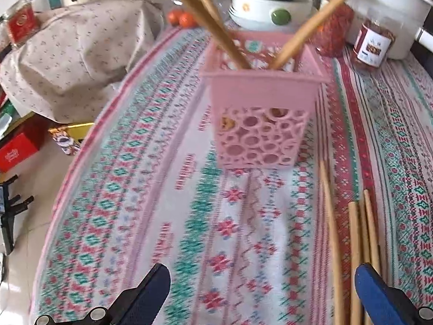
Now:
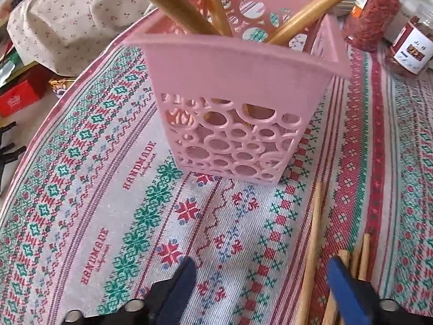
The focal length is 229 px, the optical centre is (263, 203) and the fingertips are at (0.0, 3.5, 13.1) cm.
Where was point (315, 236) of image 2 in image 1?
[329, 196]
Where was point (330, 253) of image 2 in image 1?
[343, 206]
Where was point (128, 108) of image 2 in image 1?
[161, 132]
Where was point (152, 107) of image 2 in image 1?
[182, 128]
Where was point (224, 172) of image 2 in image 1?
[254, 164]
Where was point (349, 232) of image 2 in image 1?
[352, 190]
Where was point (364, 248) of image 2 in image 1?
[366, 200]
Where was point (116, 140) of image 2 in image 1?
[159, 157]
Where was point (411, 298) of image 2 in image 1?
[414, 233]
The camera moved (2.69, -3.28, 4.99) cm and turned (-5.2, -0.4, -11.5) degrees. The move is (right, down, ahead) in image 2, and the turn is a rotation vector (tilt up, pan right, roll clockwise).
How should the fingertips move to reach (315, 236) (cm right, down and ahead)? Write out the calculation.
Match in image 1: (329, 196)
Lens distortion: small
Corrected for the turn = (329, 196) rotated by (5.2, 0.4, 11.5) degrees = (333, 189)
Shift in y = 189 - 236 = -47 px
Pixels from centre = 189 - 203 = -14 px
Depth = (focal length × move down - pixels from centre × move ahead) / shift = (229 × (-3.28) - (-14) × 4.99) / (-47) = (-751.12 - (-69.86)) / (-47) = -681.26 / (-47) = 14.5 cm
Right of the camera = (x - centre x) × depth / focal length = (315 - 263) × 14.5 / 229 = 3.3 cm
Down from the camera = (y - centre y) × depth / focal length = (236 - 203) × 14.5 / 229 = 2.1 cm
Offset = (right, down, depth) - fingertips = (3.3, 2.1, 14.5) - (0.0, 3.5, 13.1) = (3.3, -1.4, 1.4) cm
Between the fingers? no
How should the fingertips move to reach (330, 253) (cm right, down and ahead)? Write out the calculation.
Match in image 1: (343, 206)
Lens distortion: small
Corrected for the turn = (343, 206) rotated by (5.2, 0.4, 11.5) degrees = (345, 201)
Shift in y = 201 - 253 = -52 px
Pixels from centre = 201 - 203 = -2 px
Depth = (focal length × move down - pixels from centre × move ahead) / shift = (229 × (-3.28) - (-2) × 4.99) / (-52) = (-751.12 - (-9.98)) / (-52) = -741.14 / (-52) = 14.3 cm
Right of the camera ≈ 4.3 cm
Down from the camera ≈ 3.3 cm
Offset = (right, down, depth) - fingertips = (4.3, 3.3, 14.3) - (0.0, 3.5, 13.1) = (4.3, -0.2, 1.2) cm
Between the fingers? maybe
